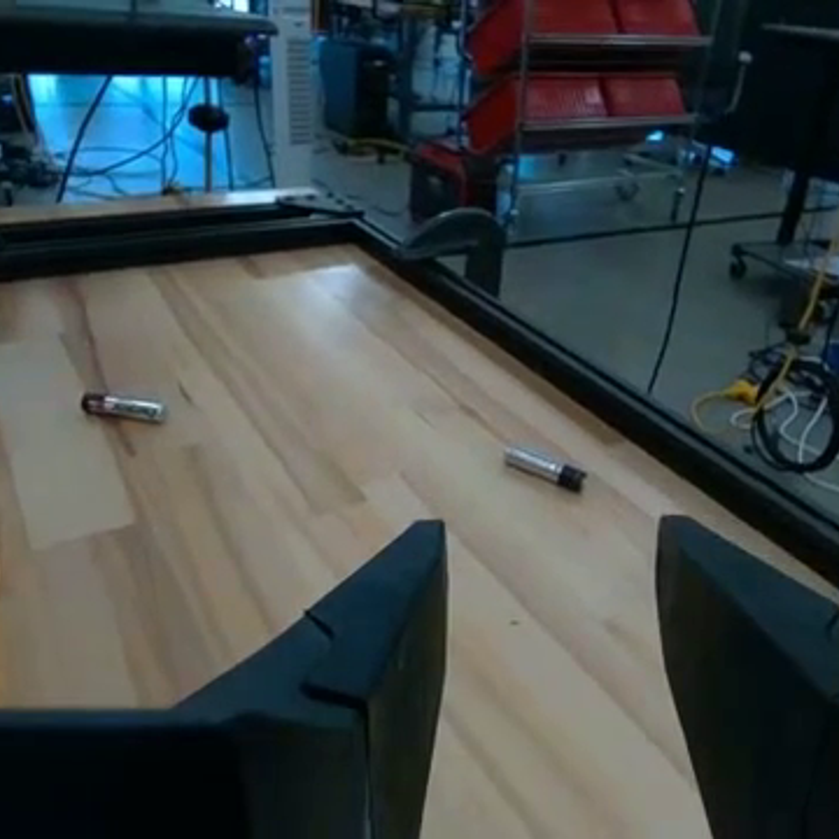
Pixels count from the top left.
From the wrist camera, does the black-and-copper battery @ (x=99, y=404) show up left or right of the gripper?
left
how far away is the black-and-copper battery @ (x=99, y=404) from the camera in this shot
about 39.4 centimetres
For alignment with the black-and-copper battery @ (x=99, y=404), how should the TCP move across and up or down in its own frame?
20.1 centimetres left / 7.4 centimetres down
